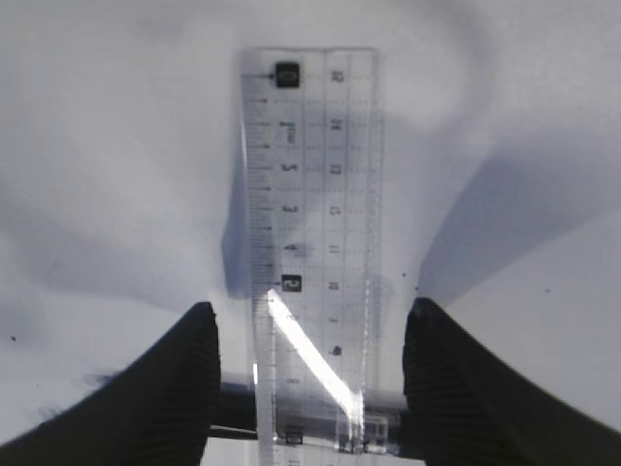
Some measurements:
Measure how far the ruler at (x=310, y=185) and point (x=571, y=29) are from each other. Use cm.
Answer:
6.1
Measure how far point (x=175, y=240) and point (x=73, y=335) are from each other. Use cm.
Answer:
5.0
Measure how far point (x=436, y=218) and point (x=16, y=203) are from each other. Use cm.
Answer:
10.6
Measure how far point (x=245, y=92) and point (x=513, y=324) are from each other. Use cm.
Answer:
9.1
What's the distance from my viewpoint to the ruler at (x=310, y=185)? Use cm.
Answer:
11.3
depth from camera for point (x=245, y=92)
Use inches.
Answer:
4.1
